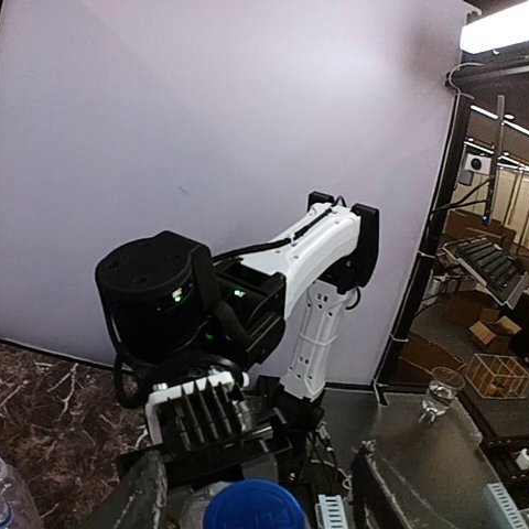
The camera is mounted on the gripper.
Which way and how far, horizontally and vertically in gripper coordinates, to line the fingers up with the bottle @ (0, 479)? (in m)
0.246 m left, 0.211 m down
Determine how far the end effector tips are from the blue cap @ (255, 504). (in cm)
~1.4 cm
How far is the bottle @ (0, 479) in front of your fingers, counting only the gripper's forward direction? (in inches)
~3.8 in
